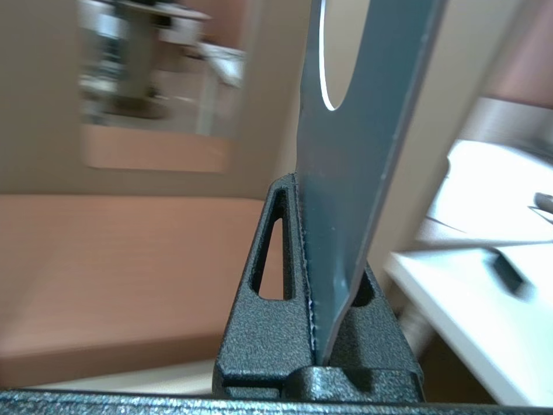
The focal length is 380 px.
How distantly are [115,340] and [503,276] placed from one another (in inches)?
26.47

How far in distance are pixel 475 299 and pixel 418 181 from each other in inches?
8.17

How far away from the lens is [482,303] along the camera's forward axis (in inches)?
23.62

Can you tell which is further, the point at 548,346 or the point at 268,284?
the point at 268,284

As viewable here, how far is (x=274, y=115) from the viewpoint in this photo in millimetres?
973

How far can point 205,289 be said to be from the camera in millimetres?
752

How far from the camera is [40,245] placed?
720 mm

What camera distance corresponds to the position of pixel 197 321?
0.681 m

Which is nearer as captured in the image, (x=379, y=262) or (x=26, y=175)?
(x=379, y=262)

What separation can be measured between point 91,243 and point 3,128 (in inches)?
12.17

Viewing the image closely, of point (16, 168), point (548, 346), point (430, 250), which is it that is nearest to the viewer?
point (548, 346)

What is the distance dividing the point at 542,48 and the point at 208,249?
140.3 cm

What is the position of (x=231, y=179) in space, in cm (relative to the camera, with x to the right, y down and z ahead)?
(-12.6, -7.9, 104.6)

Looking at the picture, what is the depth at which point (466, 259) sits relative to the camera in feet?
2.290

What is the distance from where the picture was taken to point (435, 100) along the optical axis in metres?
0.567

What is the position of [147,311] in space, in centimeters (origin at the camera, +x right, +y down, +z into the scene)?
(-23.3, 18.7, 66.8)

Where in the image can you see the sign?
[349, 172]

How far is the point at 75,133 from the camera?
2.707 ft
